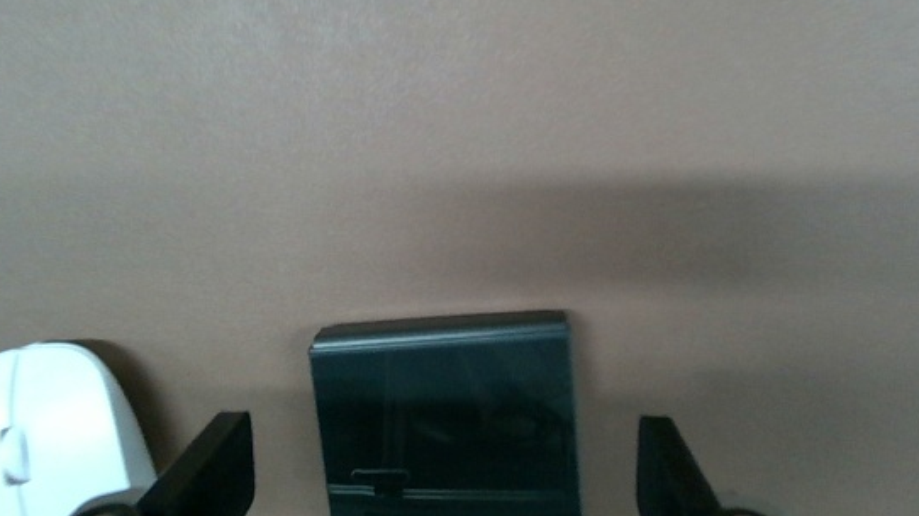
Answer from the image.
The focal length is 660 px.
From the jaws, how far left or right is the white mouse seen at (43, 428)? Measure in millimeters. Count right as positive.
-114
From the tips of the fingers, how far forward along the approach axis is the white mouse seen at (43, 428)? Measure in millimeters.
16
